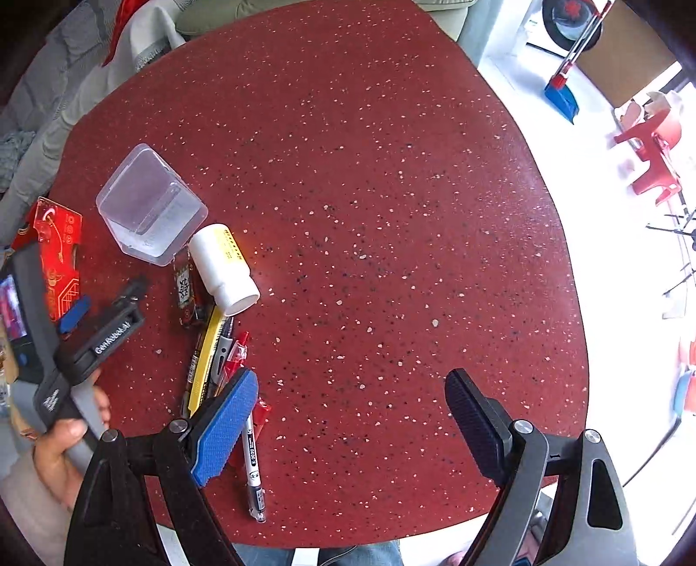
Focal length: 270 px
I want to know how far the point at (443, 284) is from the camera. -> 211 millimeters
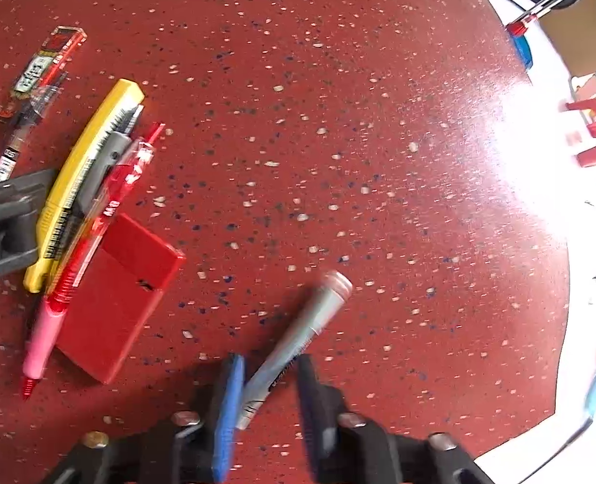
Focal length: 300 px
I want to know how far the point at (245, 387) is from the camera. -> 114 millimeters
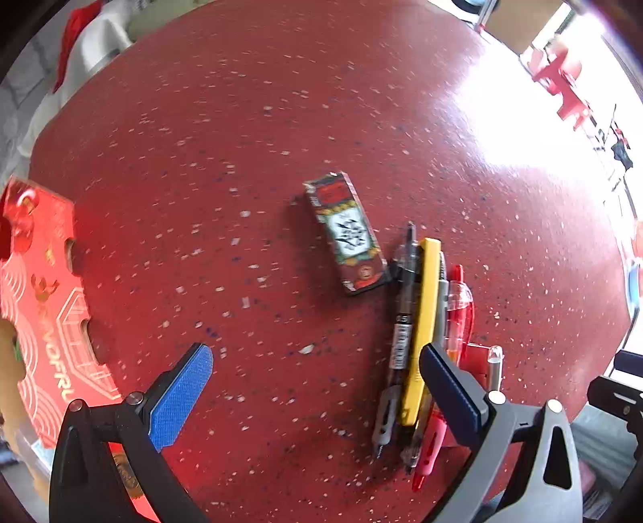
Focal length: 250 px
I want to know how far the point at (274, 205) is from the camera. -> 132 millimeters
